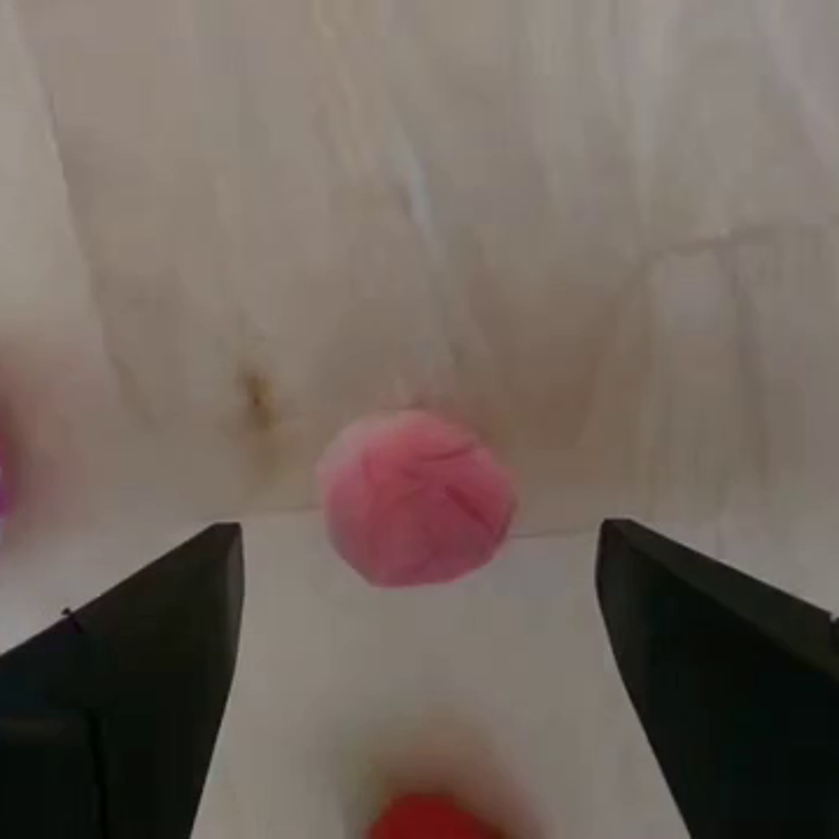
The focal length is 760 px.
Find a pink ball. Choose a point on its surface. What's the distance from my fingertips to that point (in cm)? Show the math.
Where the fingertips would meet: at (418, 552), depth ~ 10.9 cm
Pink ball: at (411, 497), depth ~ 11.4 cm
Ahead = object depth - fingertip depth = 11.4 - 10.9 = 0.5 cm
Right of the fingertips ~ -0.1 cm
Down from the fingertips ~ -0.7 cm
Total distance = sqrt(ahead**2 + right**2 + down**2) = sqrt(0.5**2 + (-0.1)**2 + (-0.7)**2) = 0.9 cm
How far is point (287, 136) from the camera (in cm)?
12.3
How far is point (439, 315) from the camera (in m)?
0.12
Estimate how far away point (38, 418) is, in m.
0.14
